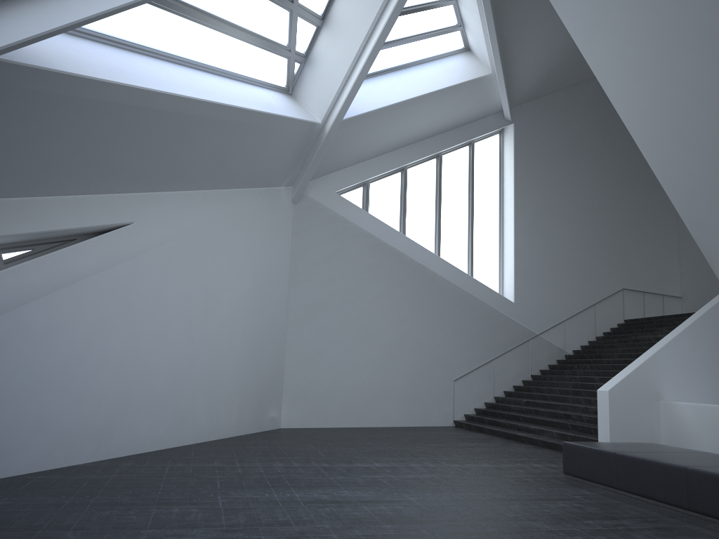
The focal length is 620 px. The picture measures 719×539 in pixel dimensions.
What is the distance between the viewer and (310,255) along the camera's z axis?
15.9m

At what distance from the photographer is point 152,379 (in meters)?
10.3

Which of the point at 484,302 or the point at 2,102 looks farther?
the point at 484,302

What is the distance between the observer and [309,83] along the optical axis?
1391cm

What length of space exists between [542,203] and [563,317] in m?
3.81

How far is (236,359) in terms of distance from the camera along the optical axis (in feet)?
42.6

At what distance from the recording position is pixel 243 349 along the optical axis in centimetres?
1327

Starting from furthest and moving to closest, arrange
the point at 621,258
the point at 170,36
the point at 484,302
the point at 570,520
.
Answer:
the point at 621,258
the point at 484,302
the point at 170,36
the point at 570,520

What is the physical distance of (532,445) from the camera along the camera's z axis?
43.9 ft

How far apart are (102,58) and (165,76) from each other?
1229 millimetres

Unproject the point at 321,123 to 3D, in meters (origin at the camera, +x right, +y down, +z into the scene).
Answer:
(-0.87, -3.34, 14.20)

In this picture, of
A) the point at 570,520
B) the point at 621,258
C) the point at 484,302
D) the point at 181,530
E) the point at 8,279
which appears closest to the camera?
the point at 181,530

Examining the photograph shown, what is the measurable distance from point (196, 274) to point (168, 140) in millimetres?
2715

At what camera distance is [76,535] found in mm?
5162

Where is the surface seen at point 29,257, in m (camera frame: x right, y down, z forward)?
(-4.59, -0.17, 8.65)

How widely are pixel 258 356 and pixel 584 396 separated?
8.06m

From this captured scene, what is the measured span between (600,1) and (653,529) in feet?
28.2

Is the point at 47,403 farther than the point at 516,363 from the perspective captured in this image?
No

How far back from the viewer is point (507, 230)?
19.9 metres

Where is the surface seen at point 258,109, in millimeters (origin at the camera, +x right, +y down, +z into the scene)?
(-1865, -2970, 11525)

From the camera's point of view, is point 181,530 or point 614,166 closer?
point 181,530

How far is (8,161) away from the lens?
24.6 ft

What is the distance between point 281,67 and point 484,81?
6.84 metres
